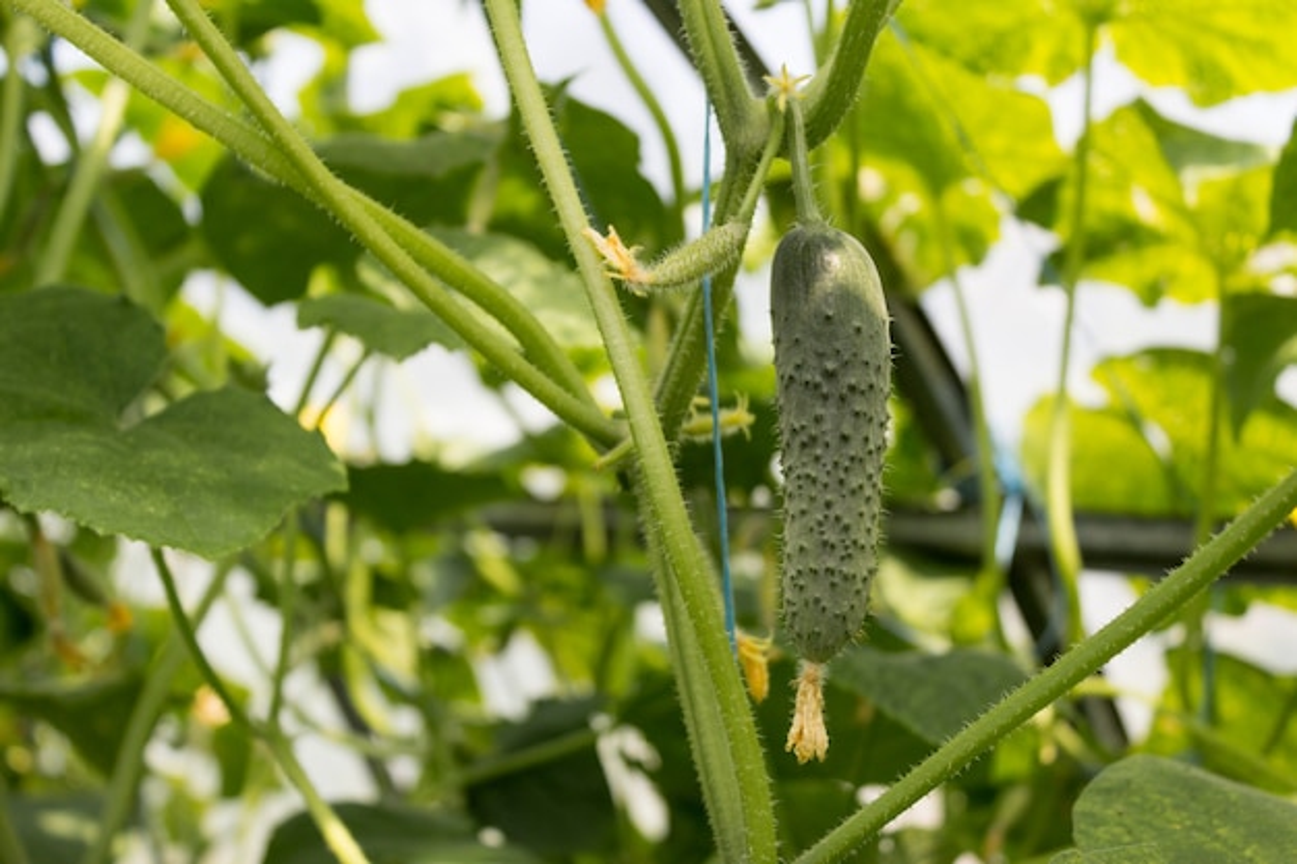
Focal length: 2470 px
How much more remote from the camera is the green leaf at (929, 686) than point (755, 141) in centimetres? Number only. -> 15.1
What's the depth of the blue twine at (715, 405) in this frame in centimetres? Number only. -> 59.1
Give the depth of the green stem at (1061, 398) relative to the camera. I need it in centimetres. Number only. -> 88.4
